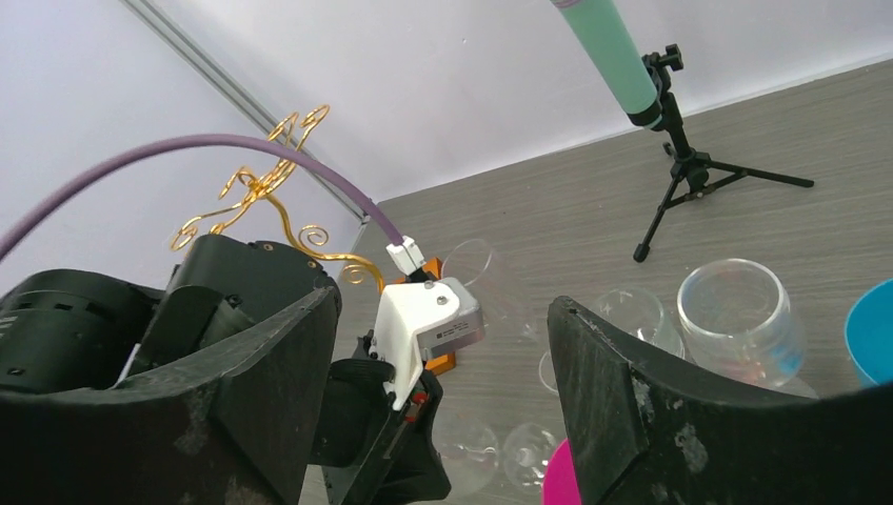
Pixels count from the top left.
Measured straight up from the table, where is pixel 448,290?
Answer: 29.4 cm.
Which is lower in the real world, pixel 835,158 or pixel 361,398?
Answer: Pixel 835,158.
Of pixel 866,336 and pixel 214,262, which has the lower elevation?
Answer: Pixel 866,336.
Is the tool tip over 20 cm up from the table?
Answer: Yes.
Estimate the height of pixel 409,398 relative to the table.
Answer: 27.3 cm.
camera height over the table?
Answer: 45.4 cm.
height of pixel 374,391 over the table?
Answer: 27.8 cm.
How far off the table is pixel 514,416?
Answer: 0.0 cm.
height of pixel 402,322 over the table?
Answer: 30.7 cm.
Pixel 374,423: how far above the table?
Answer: 27.1 cm.
